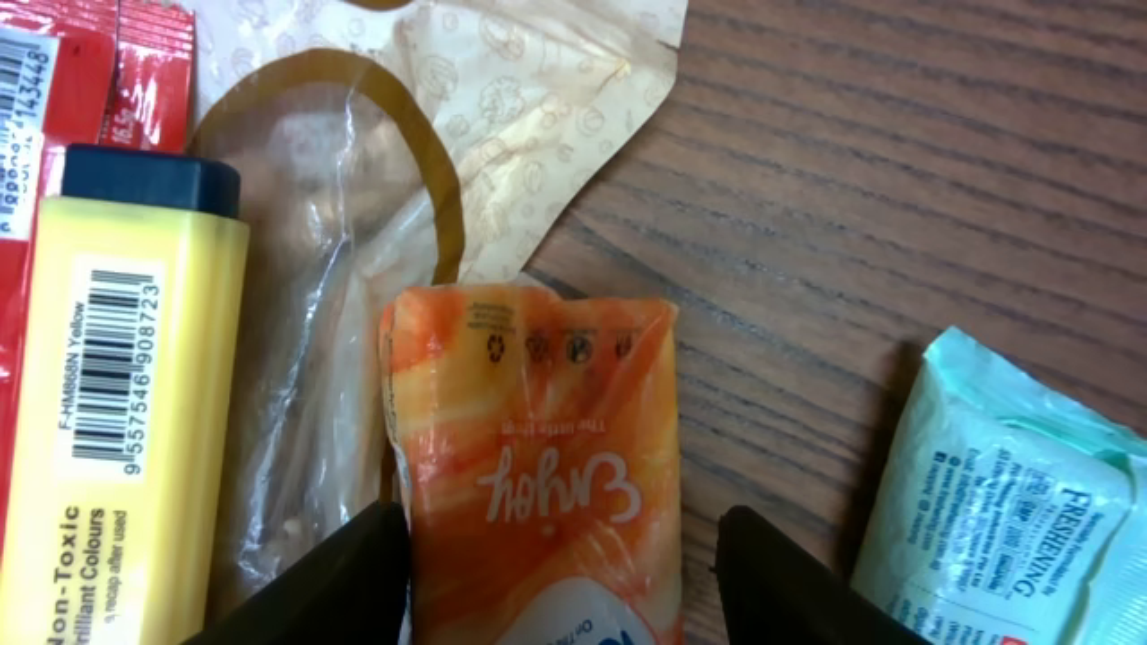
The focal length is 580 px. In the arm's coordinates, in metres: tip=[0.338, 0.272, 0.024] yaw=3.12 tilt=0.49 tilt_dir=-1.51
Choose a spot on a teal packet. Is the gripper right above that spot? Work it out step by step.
Teal packet: at (1000, 563)
Going straight down, the gripper lands at: (566, 533)
Offset right in the image ≈ 0.073 m
Offset up in the image ≈ -0.006 m
Image right, in the arm's axes = (cos(yaw), sin(yaw)) = (cos(3.12), sin(3.12)) = (-1.000, 0.022)
Image up, in the arm's axes = (-sin(yaw), cos(yaw)) = (-0.022, -1.000)
Move = offset right × image right + offset up × image up = 0.073 × (-1.000, 0.022) + (-0.006) × (-0.022, -1.000) = (-0.073, 0.008) m
Target = tip + move = (0.338, 0.272) + (-0.073, 0.008) = (0.265, 0.280) m
Length of the move = √((-0.073)² + 0.008²) = 0.073 m
Lined up (within 0.02 m)? 0.073 ≥ 0.02, so no
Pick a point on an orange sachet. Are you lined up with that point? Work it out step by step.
Orange sachet: at (531, 378)
Going straight down, the gripper lands at: (566, 533)
Offset right in the image ≈ -0.005 m
Offset up in the image ≈ 0.025 m
Image right, in the arm's axes = (cos(yaw), sin(yaw)) = (cos(3.12), sin(3.12)) = (-1.000, 0.022)
Image up, in the arm's axes = (-sin(yaw), cos(yaw)) = (-0.022, -1.000)
Move = offset right × image right + offset up × image up = -0.005 × (-1.000, 0.022) + 0.025 × (-0.022, -1.000) = (0.004, -0.025) m
Target = tip + move = (0.338, 0.272) + (0.004, -0.025) = (0.342, 0.247) m
Length of the move = √(0.004² + (-0.025)²) = 0.025 m
Lined up (within 0.02 m)? 0.025 ≥ 0.02, so no
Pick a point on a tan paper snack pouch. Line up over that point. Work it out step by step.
Tan paper snack pouch: at (416, 122)
Going straight down, the gripper lands at: (566, 533)
Offset right in the image ≈ -0.025 m
Offset up in the image ≈ 0.067 m
Image right, in the arm's axes = (cos(yaw), sin(yaw)) = (cos(3.12), sin(3.12)) = (-1.000, 0.022)
Image up, in the arm's axes = (-sin(yaw), cos(yaw)) = (-0.022, -1.000)
Move = offset right × image right + offset up × image up = -0.025 × (-1.000, 0.022) + 0.067 × (-0.022, -1.000) = (0.024, -0.068) m
Target = tip + move = (0.338, 0.272) + (0.024, -0.068) = (0.362, 0.204) m
Length of the move = √(0.024² + (-0.068)²) = 0.072 m
Lined up already (within 0.02 m)? 0.072 ≥ 0.02, so no
